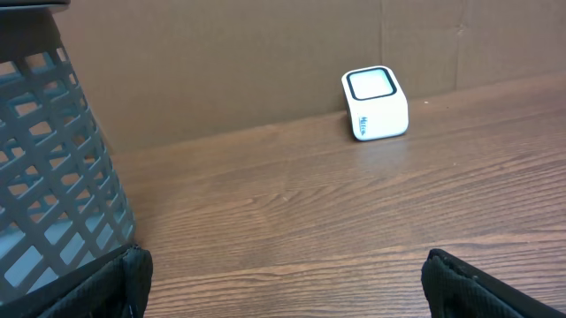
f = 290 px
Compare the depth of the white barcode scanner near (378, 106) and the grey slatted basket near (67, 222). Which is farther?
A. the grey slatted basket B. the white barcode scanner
B. the white barcode scanner
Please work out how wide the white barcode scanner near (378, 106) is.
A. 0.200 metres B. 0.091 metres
B. 0.091 metres
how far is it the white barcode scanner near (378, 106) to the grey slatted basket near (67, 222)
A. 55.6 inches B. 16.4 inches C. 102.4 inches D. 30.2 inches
B. 16.4 inches
